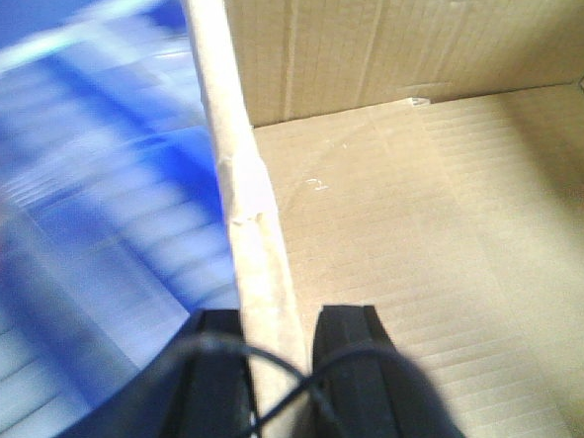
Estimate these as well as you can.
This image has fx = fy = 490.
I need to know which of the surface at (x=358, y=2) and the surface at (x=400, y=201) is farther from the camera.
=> The surface at (x=400, y=201).
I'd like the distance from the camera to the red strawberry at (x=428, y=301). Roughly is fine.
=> Red strawberry not visible.
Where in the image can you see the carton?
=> (x=415, y=231)
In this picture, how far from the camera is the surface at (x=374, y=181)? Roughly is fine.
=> 35 cm.
